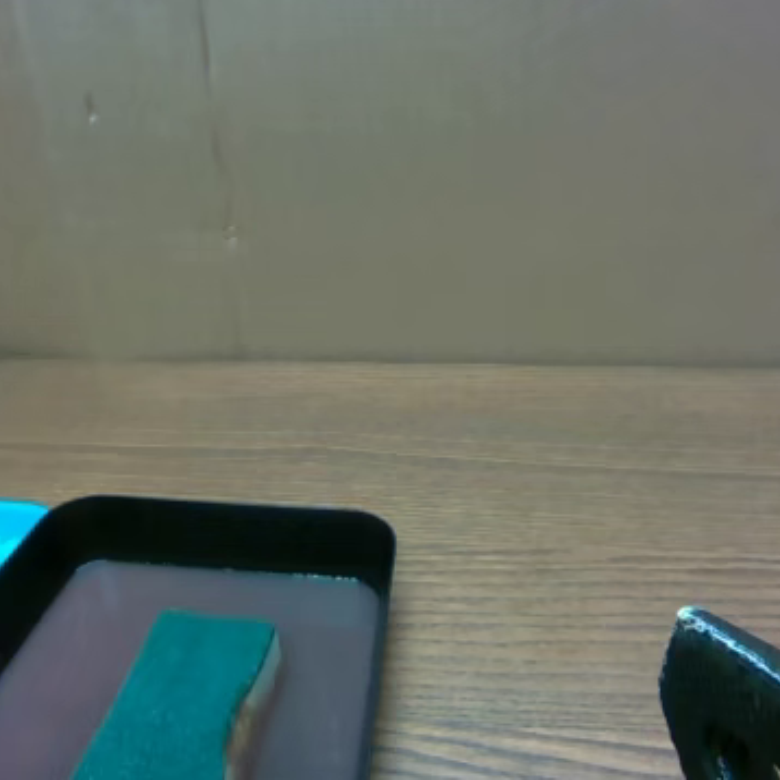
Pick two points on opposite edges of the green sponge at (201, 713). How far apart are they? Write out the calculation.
Physical size ~ 5.4 cm
Edges: (124, 682), (251, 734)
Apparent size = sqrt((251 - 124)**2 + (734 - 682)**2) = 137 px
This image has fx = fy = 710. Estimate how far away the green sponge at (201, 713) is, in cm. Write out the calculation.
Depth = focal length * physical size / apparent size = 710 * 5.4 / 137 = 28.0 cm
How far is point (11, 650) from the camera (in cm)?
33.6
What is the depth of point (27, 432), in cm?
55.1
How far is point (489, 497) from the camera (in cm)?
44.0
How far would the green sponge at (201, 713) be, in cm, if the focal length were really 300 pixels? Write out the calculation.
Depth = focal length * physical size / apparent size = 300 * 5.4 / 137 = 11.8 cm
